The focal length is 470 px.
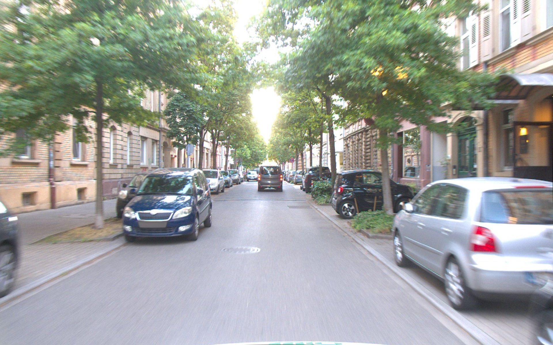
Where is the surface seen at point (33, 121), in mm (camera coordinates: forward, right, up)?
(10596, -5635, 1049)

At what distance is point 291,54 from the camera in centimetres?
957

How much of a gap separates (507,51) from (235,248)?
9554 mm

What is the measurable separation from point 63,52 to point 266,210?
10.9m

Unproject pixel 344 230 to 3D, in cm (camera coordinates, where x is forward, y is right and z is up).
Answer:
(1270, 174, -158)

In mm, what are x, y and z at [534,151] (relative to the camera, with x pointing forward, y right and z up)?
(12138, 6610, 455)

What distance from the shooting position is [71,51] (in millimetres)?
9291

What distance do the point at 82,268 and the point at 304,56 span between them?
5.67 metres

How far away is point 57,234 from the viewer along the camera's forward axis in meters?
11.1

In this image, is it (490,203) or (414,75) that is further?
(414,75)

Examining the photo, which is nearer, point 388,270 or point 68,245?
point 388,270

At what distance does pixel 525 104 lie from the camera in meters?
12.5

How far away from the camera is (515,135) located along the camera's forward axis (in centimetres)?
1297

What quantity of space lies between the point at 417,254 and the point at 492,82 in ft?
21.8

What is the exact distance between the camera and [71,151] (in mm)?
18700

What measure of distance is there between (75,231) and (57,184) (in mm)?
6443

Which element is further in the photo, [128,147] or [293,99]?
[293,99]

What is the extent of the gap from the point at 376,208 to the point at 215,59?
6.54 m

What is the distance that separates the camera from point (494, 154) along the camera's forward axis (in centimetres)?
1426

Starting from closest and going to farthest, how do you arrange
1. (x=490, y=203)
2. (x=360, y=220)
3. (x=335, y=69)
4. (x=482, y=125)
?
(x=490, y=203) → (x=335, y=69) → (x=360, y=220) → (x=482, y=125)

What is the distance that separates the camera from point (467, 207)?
5.39 meters

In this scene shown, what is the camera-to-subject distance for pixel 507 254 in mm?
4909

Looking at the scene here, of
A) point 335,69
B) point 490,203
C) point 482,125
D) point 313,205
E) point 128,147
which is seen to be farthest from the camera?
point 128,147
